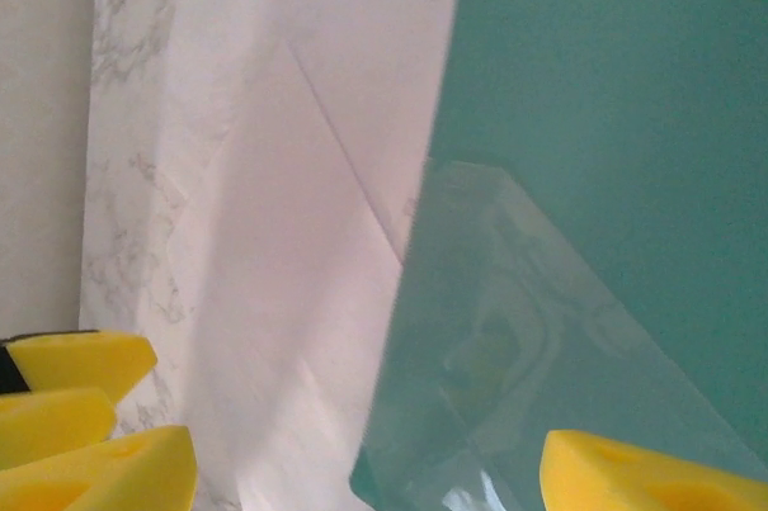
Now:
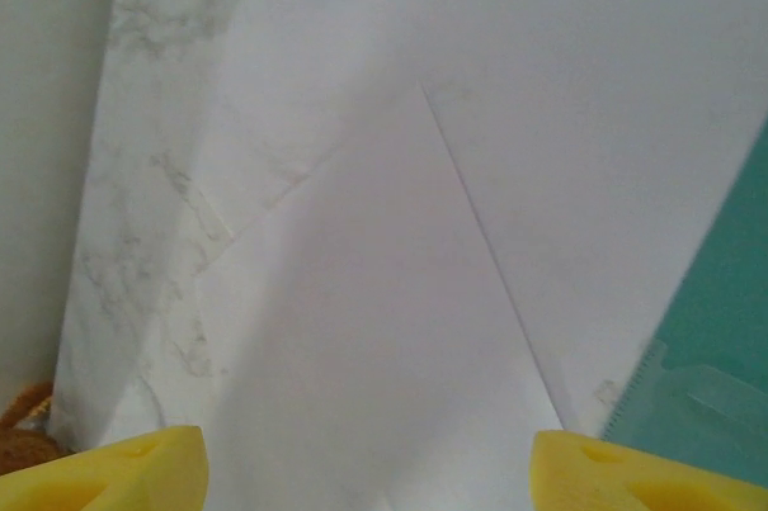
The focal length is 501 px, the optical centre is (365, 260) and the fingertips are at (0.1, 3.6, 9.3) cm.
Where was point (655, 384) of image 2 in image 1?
[431, 188]
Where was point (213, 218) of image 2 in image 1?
[173, 190]
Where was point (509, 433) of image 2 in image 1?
[363, 262]
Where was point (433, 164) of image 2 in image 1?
[299, 92]
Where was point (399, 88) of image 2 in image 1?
[273, 46]
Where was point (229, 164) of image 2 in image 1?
[179, 144]
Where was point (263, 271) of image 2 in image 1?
[208, 217]
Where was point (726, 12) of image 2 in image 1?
out of view
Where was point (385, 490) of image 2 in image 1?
[300, 347]
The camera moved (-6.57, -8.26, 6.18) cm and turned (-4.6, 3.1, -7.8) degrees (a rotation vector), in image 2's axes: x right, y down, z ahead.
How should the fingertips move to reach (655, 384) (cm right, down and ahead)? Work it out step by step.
Same point in image 1: (431, 188)
Lens distortion: small
Corrected for the turn = (431, 188) rotated by (4.6, -3.1, 7.8) degrees = (416, 155)
Parallax in x = 416 - 655 = -239 px
Pixels from centre = 416 - 365 = 51 px
Depth = (focal length * move right - pixels from centre * move ahead) / parallax = (501 * (-6.57) - 51 * 6.18) / (-239) = (-3291.57 - 315.18) / (-239) = -3606.75 / (-239) = 15.1 cm
Right of the camera = (x - centre x) * depth / focal length = (655 - 365) * 15.1 / 501 = 8.7 cm
Down from the camera = (y - centre y) * depth / focal length = (384 - 260) * 15.1 / 501 = 3.7 cm
Offset = (right, down, depth) - fingertips = (8.7, 3.7, 15.1) - (0.1, 3.6, 9.3) = (8.6, 0.1, 5.8) cm
Between the fingers? no
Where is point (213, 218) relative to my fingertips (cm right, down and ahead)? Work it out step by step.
Same point in image 1: (173, 190)
Lens distortion: small
Corrected for the turn = (173, 190) rotated by (4.6, -3.1, 7.8) degrees = (152, 118)
Parallax in y = 118 - 218 = -100 px
Pixels from centre = 118 - 260 = -142 px
Depth = (focal length * move down - pixels from centre * move ahead) / parallax = (501 * (-8.26) - (-142) * 6.18) / (-100) = (-4138.26 - (-877.56)) / (-100) = -3260.7 / (-100) = 32.6 cm
Right of the camera = (x - centre x) * depth / focal length = (213 - 365) * 32.6 / 501 = -9.9 cm
Down from the camera = (y - centre y) * depth / focal length = (218 - 260) * 32.6 / 501 = -2.7 cm
Offset = (right, down, depth) - fingertips = (-9.9, -2.7, 32.6) - (0.1, 3.6, 9.3) = (-10.0, -6.3, 23.3) cm
Between the fingers? no
